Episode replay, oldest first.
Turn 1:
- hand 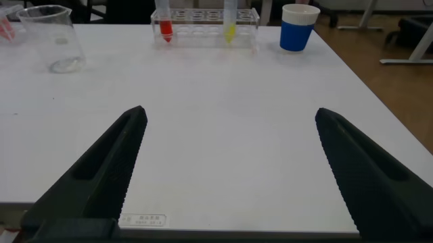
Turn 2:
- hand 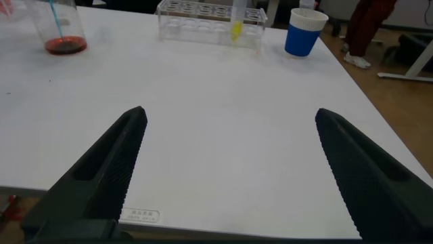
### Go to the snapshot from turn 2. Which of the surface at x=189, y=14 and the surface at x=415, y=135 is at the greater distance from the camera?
surface at x=415, y=135

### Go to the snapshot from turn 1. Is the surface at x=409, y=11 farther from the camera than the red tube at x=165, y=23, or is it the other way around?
surface at x=409, y=11

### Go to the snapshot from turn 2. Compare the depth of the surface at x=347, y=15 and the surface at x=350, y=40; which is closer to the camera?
surface at x=350, y=40

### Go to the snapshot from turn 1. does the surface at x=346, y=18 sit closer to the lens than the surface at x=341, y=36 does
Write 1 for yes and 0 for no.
0

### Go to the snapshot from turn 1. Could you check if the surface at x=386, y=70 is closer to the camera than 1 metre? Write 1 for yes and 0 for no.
0

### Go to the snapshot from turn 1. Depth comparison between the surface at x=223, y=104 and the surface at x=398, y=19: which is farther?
surface at x=398, y=19

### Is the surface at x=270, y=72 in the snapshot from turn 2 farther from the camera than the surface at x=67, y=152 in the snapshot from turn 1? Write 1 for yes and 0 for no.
1

